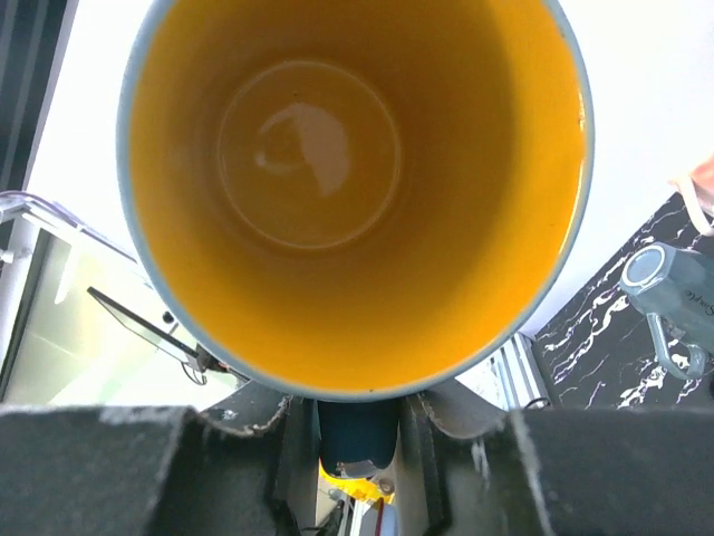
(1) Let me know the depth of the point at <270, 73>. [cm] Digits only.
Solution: 12.9
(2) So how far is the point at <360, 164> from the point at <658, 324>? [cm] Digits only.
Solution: 40.3
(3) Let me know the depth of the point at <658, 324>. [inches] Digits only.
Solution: 16.4
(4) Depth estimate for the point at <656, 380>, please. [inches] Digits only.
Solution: 18.8
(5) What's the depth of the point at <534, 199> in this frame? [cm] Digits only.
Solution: 9.5
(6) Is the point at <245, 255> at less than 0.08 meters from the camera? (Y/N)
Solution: N
